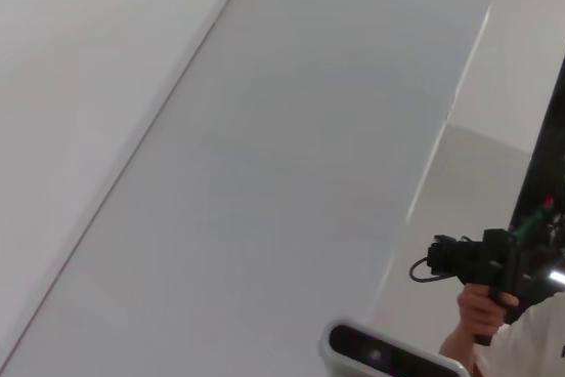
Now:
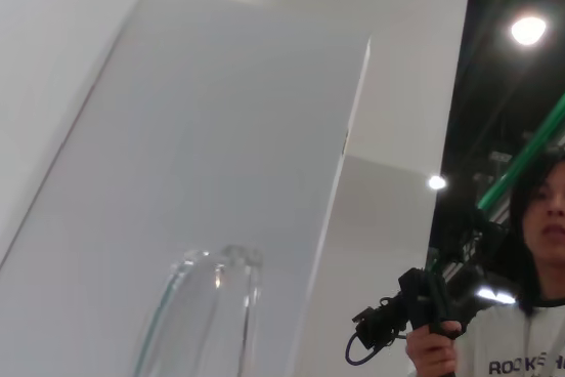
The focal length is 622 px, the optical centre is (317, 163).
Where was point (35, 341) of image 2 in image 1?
[141, 256]
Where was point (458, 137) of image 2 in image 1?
[555, 113]
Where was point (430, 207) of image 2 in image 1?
[519, 182]
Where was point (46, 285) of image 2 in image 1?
[155, 206]
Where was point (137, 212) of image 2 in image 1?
[243, 151]
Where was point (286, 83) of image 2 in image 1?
[398, 41]
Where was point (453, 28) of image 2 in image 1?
out of view
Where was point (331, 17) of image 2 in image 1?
out of view
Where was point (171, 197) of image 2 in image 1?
[275, 140]
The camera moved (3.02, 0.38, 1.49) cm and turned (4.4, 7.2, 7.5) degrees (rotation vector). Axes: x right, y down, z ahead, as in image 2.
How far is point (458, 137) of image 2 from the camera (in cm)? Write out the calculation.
In image 1: (555, 113)
Lens distortion: small
Without the rotation = (555, 113) rotated by (-4.4, -7.2, -7.5) degrees = (463, 137)
Parallax in x = 463 − 458 = 5 px, too small to triangulate
Depth ≈ 397.1 cm
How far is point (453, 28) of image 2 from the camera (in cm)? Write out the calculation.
In image 1: out of view, so can't triangulate
Depth ≈ 219.5 cm
